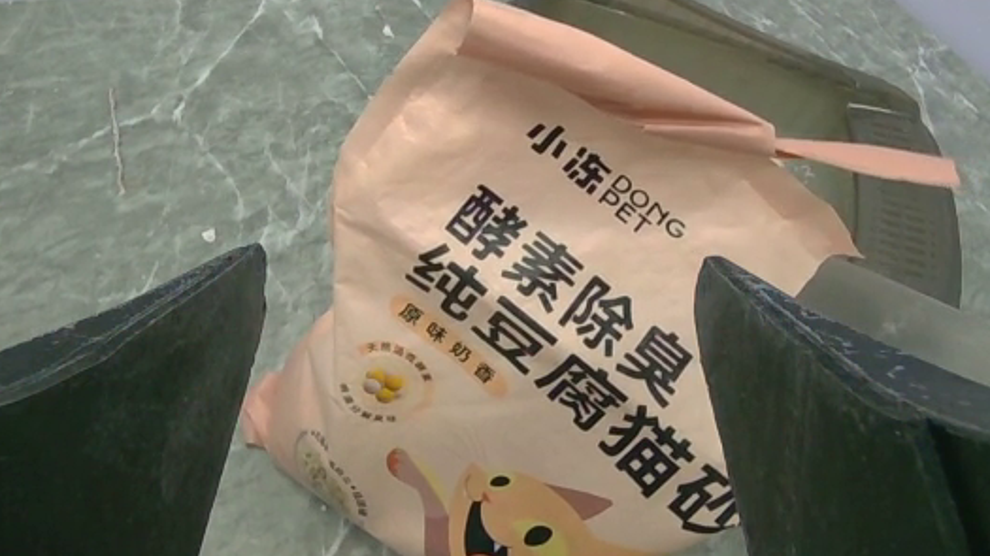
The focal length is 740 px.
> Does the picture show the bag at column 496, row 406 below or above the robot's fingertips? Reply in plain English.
The bag at column 496, row 406 appears below the robot's fingertips in the picture.
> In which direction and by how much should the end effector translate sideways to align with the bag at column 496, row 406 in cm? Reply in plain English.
Roughly 0.1 centimeters right for the bag.
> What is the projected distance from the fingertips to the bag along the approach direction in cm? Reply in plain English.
3.0 centimeters in the pointing direction.
